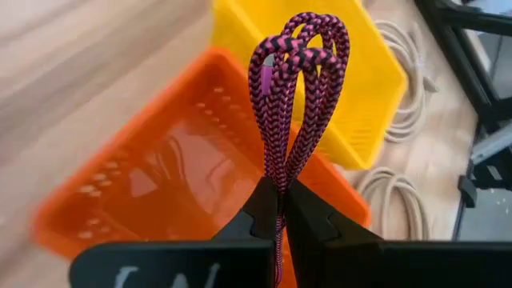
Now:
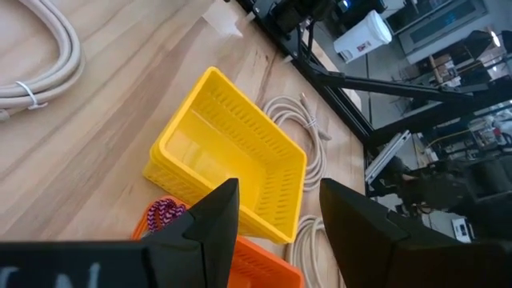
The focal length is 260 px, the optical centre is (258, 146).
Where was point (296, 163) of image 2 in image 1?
[389, 86]
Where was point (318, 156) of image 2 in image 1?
[416, 105]
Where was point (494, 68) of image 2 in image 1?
out of view
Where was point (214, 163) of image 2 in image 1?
hidden
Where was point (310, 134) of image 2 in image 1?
[411, 80]
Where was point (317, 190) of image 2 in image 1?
[404, 145]
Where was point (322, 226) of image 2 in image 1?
[400, 185]
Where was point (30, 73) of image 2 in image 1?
out of view
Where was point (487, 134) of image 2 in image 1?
out of view
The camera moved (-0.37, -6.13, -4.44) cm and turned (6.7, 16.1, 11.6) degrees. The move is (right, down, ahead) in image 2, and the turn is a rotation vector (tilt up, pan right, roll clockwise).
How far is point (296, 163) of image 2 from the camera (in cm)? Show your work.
Match in image 1: (389, 86)
Lens distortion: small
Without the rotation = (389, 86) rotated by (-6.7, -16.1, -11.6) degrees = (296, 106)
Parallax in y = 106 − 163 = -57 px
Pixels from centre = 106 − 146 = -40 px
Depth = (focal length × move down − pixels from centre × move ahead) / parallax = (260 × (-6.13) − (-40) × (-4.44)) / (-57) = (-1593.8 − 177.6) / (-57) = -1771.4 / (-57) = 31.1 cm
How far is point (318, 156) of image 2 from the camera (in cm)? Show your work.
Match in image 1: (416, 105)
Lens distortion: small
Without the rotation = (416, 105) rotated by (-6.7, -16.1, -11.6) degrees = (321, 118)
Parallax in y = 118 − 156 = -38 px
Pixels from centre = 118 − 146 = -28 px
Depth = (focal length × move down − pixels from centre × move ahead) / parallax = (260 × (-6.13) − (-28) × (-4.44)) / (-38) = (-1593.8 − 124.32) / (-38) = -1718.12 / (-38) = 45.2 cm
